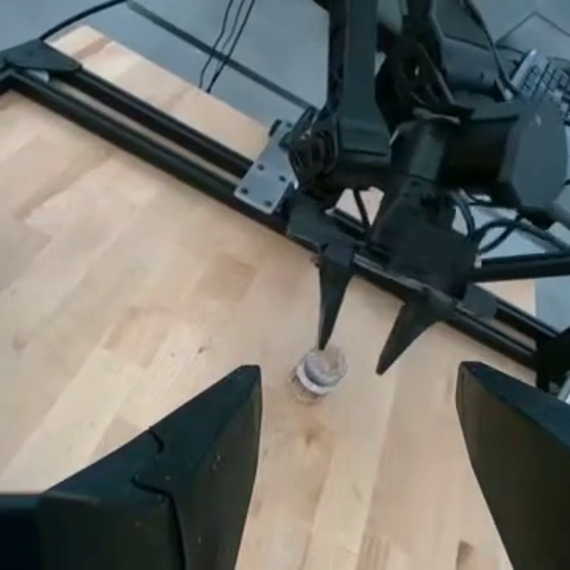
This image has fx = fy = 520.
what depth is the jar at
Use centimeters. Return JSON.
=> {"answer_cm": 46.4}
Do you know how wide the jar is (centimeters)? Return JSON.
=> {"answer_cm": 3.9}
